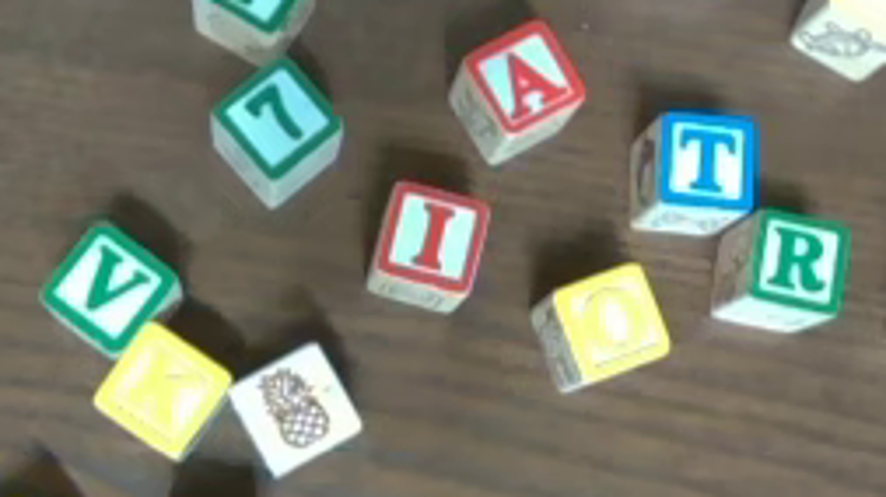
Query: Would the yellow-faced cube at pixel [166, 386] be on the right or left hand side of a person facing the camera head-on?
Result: right
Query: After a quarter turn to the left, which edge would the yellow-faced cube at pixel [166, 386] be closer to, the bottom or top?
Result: bottom
